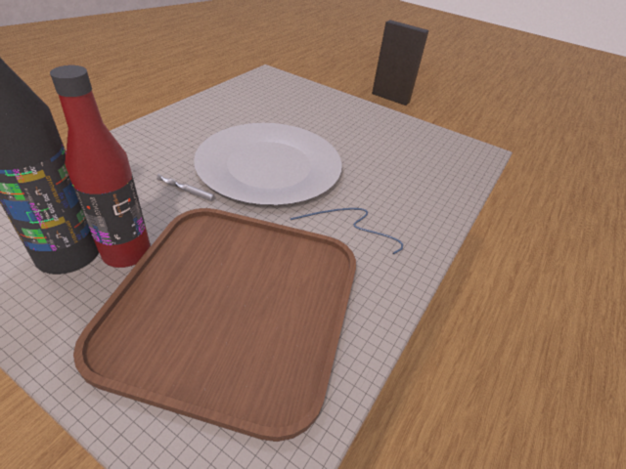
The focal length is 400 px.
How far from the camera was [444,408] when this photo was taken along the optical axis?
1103 mm

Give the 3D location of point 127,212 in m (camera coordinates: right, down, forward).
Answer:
(-0.209, -0.025, 0.455)

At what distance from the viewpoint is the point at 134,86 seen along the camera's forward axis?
2348mm

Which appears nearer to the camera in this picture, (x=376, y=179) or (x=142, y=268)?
(x=142, y=268)

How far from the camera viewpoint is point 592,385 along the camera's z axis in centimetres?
119.6

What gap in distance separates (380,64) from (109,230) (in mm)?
2310

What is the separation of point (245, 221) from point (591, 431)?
1.141 meters

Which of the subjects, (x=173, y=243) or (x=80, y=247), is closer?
(x=80, y=247)

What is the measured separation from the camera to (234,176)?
653 mm

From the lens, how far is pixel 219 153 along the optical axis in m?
0.688

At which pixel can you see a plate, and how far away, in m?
(267, 163), 0.688 m

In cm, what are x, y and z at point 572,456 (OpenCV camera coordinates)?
(67.0, 57.4, 104.1)

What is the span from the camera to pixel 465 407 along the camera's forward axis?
111.1cm

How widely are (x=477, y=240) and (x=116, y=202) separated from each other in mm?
1477

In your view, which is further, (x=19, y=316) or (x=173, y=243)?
(x=173, y=243)

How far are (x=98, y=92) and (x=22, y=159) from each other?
221.3 centimetres

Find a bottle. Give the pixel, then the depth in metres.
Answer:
(100, 173), 0.408 metres

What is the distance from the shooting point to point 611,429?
1.104m

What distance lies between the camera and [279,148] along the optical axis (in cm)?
72.8

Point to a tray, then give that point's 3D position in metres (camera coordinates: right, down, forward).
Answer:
[225, 324], at (-0.098, 0.101, 0.450)
